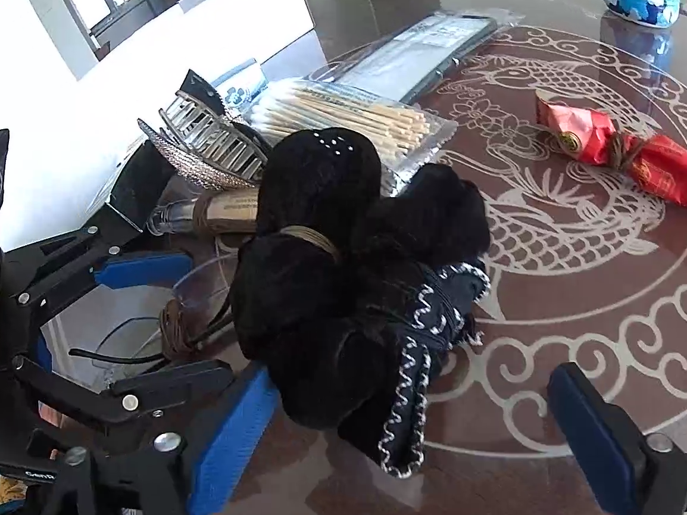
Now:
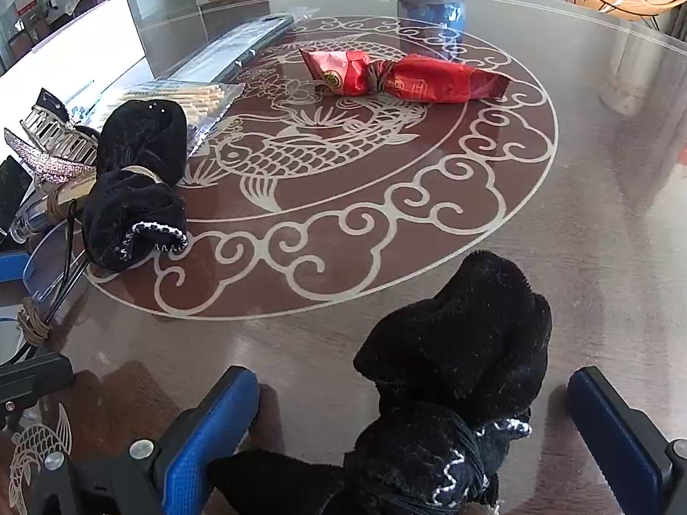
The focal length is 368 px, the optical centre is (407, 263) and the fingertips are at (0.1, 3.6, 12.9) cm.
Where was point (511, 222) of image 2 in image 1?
out of view
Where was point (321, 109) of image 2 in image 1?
[550, 173]
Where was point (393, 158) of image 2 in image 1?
[631, 276]
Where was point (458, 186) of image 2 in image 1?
out of view
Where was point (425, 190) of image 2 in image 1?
[659, 331]
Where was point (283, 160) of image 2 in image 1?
[508, 242]
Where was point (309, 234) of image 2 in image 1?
[536, 364]
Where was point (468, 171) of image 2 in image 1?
out of view
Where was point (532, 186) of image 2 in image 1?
out of view
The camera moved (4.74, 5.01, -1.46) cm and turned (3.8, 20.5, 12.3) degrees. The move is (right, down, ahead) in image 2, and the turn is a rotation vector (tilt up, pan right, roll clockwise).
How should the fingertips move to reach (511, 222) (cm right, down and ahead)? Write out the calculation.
Match in image 1: out of view, so can't triangulate
Estimated depth ≈ 14.6 cm
Right of the camera = (x − centre x) × depth ÷ focal length = (511 − 407) × 14.6 ÷ 368 = 4.1 cm
Down from the camera = (y − centre y) × depth ÷ focal length = (222 − 263) × 14.6 ÷ 368 = -1.6 cm
From the fingertips = (right, down, depth) − fingertips = (4.1, -1.6, 14.6) − (0.1, 3.6, 12.9) = (4.0, -5.2, 1.7) cm
Between the fingers? no
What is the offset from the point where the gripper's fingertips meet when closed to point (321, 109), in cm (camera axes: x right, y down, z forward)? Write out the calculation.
Match in image 1: (550, 173)
Lens distortion: too large to triangulate
Estimated depth ≈ 19.7 cm
Right of the camera ≈ -5.0 cm
Down from the camera ≈ -9.0 cm
From the fingertips = (right, down, depth) − fingertips = (-5.0, -9.0, 19.7) − (0.1, 3.6, 12.9) = (-5.1, -12.6, 6.8) cm
Between the fingers? no
